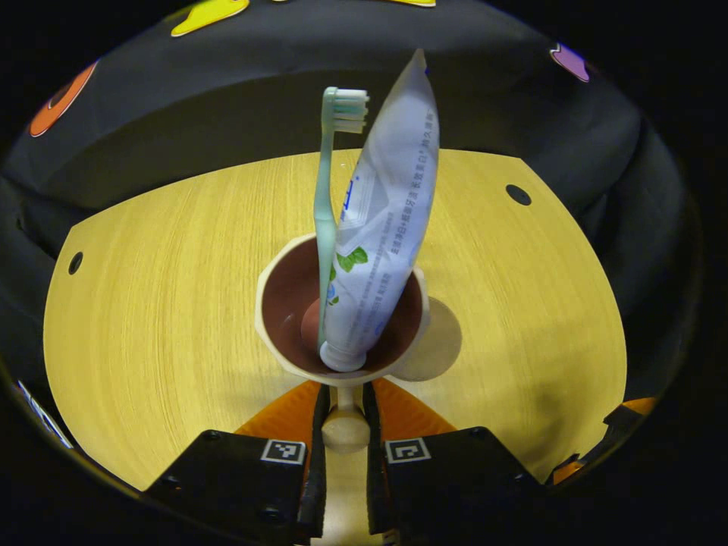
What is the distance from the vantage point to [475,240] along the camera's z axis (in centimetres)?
26.6

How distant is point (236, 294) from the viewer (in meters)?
0.22

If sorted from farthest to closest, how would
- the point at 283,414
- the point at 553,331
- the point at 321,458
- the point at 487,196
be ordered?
the point at 487,196 → the point at 553,331 → the point at 283,414 → the point at 321,458

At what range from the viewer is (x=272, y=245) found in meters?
0.24

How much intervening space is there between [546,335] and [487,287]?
4.23 inches

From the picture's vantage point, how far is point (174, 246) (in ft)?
0.78

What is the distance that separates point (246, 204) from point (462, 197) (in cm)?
28.3

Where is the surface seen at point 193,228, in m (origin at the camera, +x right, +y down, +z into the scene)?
(-0.217, -0.067, 0.251)

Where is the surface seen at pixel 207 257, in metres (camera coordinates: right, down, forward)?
(-0.178, -0.021, 0.235)

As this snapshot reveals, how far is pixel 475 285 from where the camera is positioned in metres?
0.24

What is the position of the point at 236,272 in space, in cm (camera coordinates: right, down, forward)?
(-13.3, -0.1, 23.0)

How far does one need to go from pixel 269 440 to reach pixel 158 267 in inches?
11.46

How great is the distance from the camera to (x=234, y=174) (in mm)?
297

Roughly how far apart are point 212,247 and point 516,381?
37.7 centimetres

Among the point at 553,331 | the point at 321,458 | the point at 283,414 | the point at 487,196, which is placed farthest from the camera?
the point at 487,196

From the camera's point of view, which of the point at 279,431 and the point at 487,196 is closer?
the point at 279,431

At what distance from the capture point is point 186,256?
234mm

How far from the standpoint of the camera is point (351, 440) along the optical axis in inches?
3.01

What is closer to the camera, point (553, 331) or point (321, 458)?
point (321, 458)

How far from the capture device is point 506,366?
202mm

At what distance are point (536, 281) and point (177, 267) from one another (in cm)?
44.0

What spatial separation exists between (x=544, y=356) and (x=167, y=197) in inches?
22.87

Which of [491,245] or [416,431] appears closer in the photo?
[416,431]
